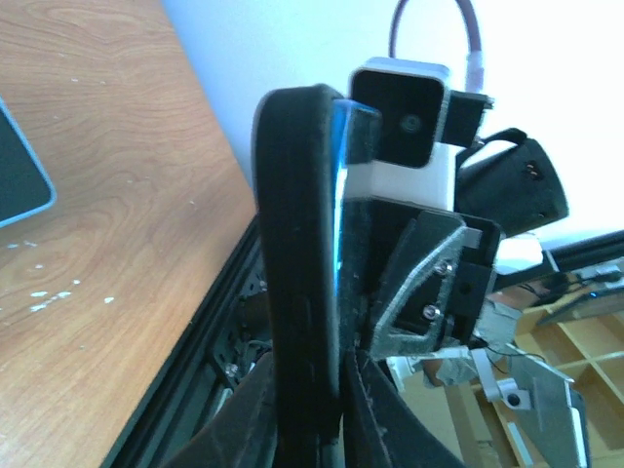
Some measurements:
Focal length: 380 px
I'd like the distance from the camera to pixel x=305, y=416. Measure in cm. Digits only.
7.7

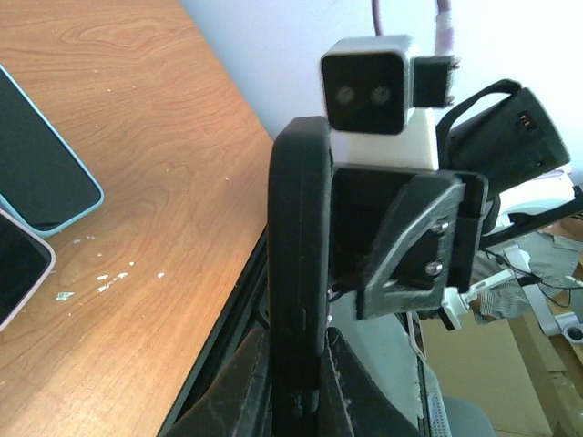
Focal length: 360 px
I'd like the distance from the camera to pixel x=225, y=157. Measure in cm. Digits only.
53.1

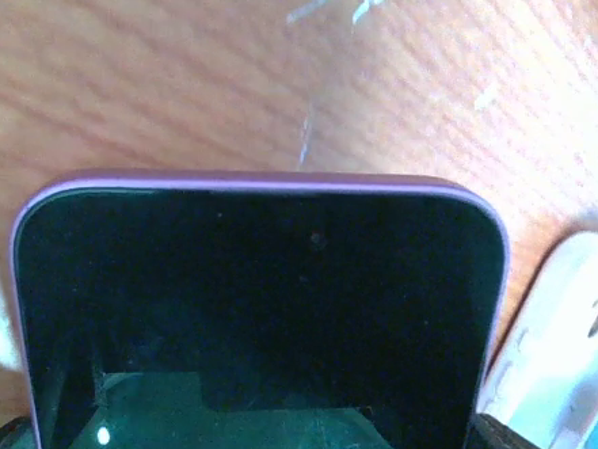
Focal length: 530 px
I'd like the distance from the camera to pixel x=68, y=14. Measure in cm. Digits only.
6.8

